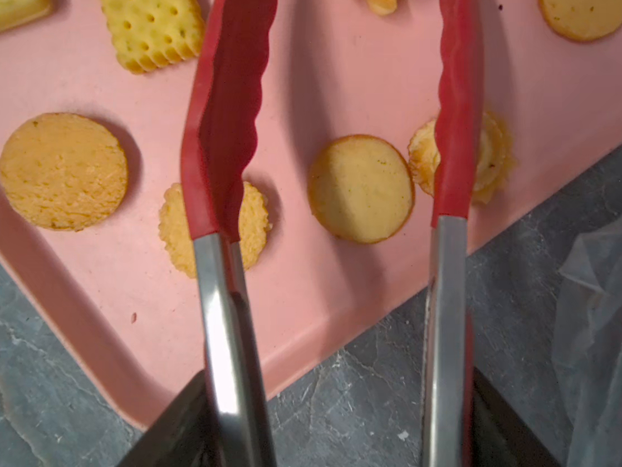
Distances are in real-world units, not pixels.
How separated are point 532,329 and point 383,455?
85 millimetres

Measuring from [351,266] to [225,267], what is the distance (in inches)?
3.28

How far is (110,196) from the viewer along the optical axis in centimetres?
14.6

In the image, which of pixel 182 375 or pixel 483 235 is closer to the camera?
pixel 483 235

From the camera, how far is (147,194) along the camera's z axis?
152 millimetres

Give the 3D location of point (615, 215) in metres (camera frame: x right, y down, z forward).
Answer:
(0.134, -0.007, 0.155)

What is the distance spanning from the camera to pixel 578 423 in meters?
0.155

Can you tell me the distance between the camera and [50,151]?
14.1 centimetres

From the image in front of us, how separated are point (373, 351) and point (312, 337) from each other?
0.094 ft

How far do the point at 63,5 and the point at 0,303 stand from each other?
0.112m

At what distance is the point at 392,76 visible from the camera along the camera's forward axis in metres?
0.141

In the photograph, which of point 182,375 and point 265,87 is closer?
point 265,87

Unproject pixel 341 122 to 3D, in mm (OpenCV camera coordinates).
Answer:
(12, -42, 145)

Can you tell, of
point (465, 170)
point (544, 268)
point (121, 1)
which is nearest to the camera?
point (465, 170)

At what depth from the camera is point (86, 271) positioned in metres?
0.158

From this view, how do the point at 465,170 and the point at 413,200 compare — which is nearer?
the point at 465,170

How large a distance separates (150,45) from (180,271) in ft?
0.263

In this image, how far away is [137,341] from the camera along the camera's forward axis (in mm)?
164

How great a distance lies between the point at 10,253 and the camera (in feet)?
0.484

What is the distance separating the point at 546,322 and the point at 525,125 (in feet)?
0.272

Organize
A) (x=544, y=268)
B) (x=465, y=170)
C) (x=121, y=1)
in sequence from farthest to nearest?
(x=544, y=268) > (x=121, y=1) > (x=465, y=170)

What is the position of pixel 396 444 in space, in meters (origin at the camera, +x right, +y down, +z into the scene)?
(0.039, 0.087, 0.177)

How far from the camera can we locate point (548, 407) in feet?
0.570
